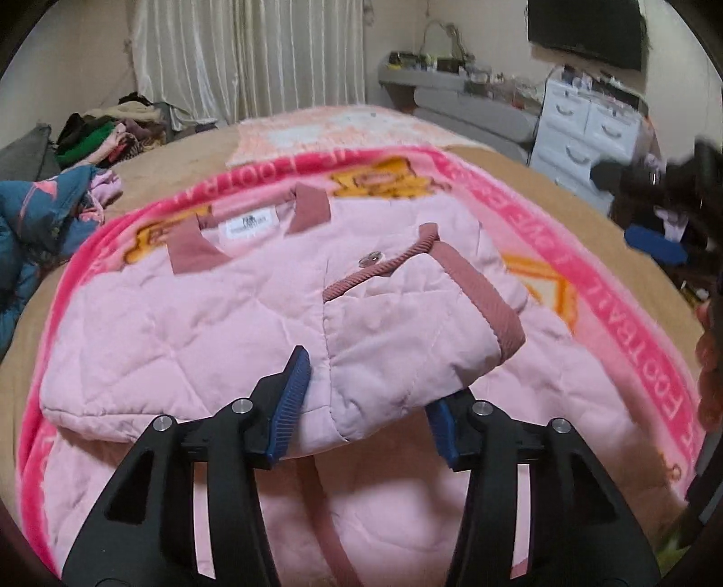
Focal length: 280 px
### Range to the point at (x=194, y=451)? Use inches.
2.4 inches.

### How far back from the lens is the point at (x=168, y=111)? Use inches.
62.4 inches.

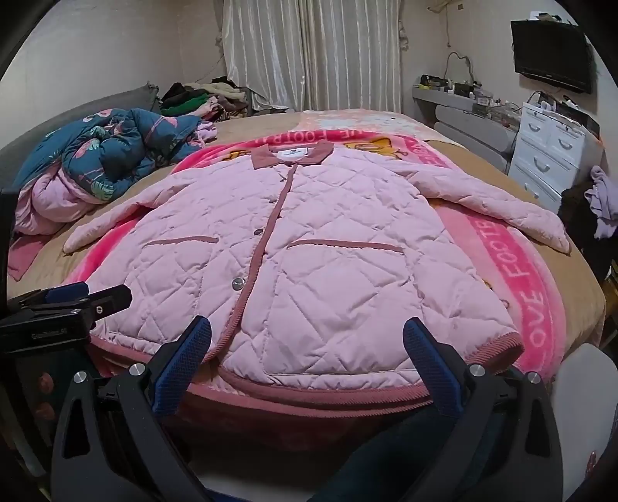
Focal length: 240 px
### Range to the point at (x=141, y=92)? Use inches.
55.9 inches.

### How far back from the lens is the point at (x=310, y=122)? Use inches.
47.1 inches.

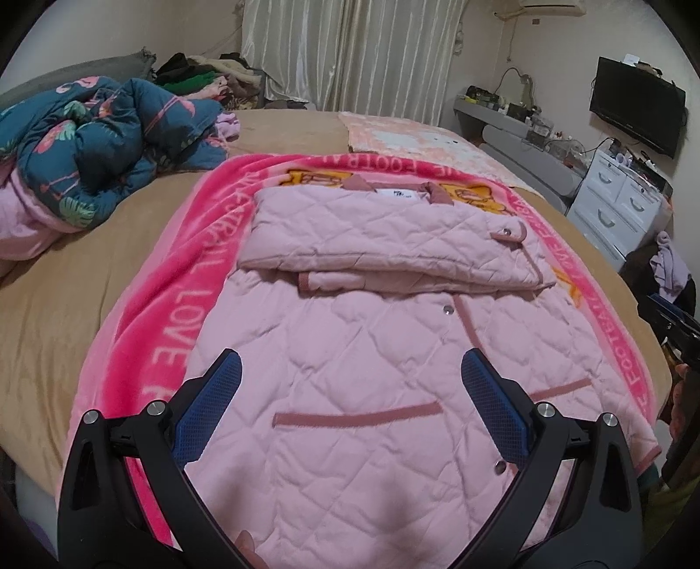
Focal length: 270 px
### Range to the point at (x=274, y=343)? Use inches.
9.9 inches.

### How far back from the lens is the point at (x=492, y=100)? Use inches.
83.8 inches.

